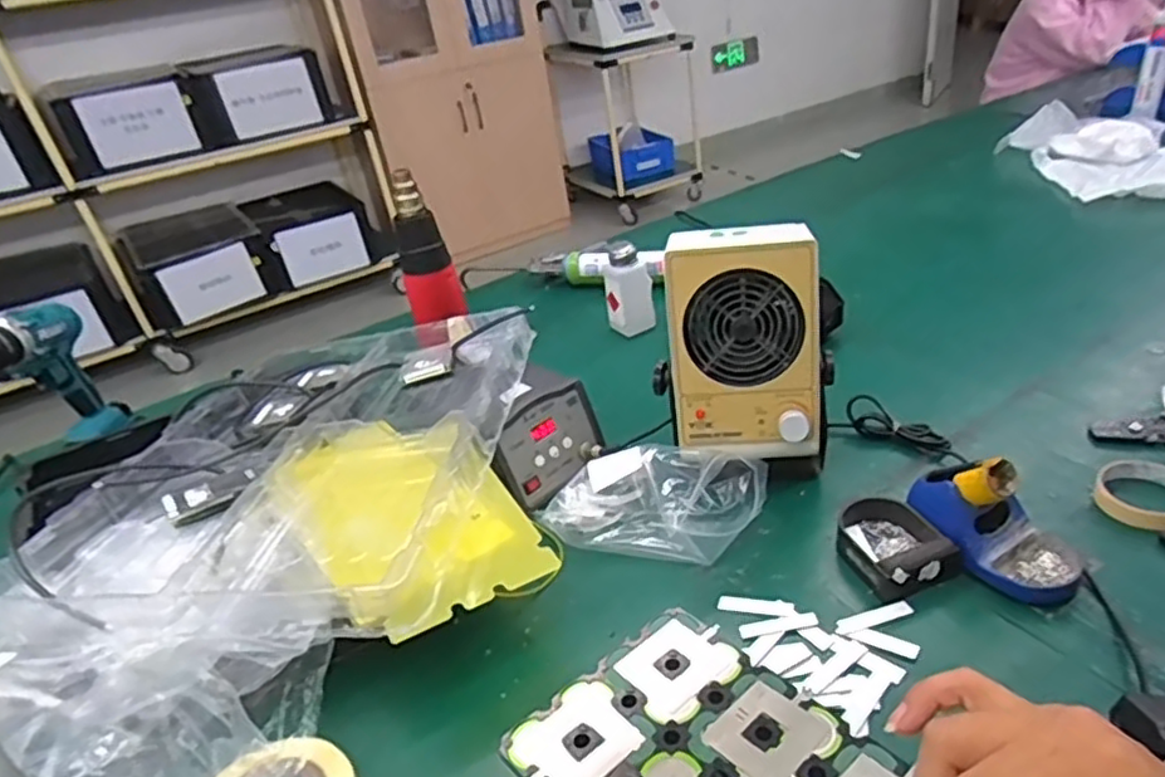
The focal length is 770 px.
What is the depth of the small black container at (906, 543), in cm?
69.7
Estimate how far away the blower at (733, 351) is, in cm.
77.5
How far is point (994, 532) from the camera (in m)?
0.634
